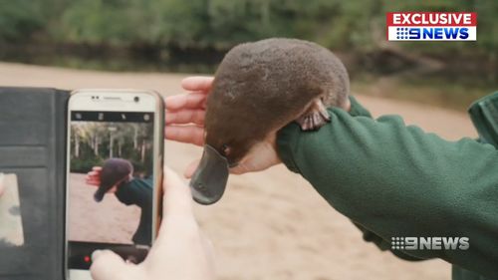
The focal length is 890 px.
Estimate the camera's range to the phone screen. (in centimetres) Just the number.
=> 65.3
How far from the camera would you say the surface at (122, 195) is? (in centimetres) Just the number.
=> 65.6
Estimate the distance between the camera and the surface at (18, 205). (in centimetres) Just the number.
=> 64.2
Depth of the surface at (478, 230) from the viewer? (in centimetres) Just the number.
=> 68.0
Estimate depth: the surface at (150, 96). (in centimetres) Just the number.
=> 66.7
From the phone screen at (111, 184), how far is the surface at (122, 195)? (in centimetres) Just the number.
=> 1.2
